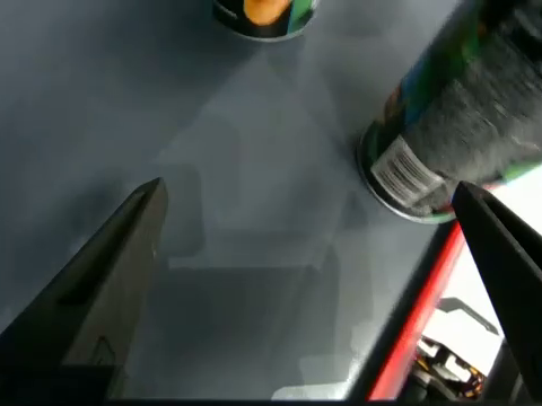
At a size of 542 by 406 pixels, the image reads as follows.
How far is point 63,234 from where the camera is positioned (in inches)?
6.58

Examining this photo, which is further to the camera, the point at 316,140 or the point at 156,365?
the point at 316,140

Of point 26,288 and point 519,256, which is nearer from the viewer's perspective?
point 519,256

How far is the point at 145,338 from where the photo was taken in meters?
0.155

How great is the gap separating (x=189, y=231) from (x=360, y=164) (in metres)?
0.092

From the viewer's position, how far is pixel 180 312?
0.160 meters

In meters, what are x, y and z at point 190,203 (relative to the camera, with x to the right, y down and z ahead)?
(-0.038, 0.000, 0.177)

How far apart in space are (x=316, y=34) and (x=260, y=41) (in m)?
0.035

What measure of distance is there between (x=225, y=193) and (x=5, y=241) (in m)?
0.097

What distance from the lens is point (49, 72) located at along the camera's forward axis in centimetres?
19.4

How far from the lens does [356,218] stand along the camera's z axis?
182 millimetres

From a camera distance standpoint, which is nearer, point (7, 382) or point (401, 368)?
point (7, 382)

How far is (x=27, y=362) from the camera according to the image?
65 millimetres

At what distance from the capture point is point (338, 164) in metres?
0.192

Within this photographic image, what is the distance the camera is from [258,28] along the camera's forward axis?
204 mm

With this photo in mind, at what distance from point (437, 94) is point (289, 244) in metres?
0.089

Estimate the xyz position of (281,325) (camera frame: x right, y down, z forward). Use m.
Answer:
(0.005, 0.054, 0.161)
